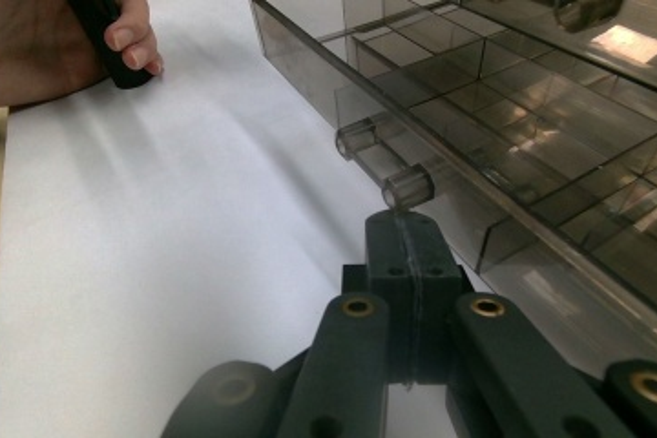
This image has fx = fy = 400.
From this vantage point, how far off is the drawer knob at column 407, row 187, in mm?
About 99 millimetres.
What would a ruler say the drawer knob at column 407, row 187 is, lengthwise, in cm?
I make the drawer knob at column 407, row 187 about 1.3 centimetres.
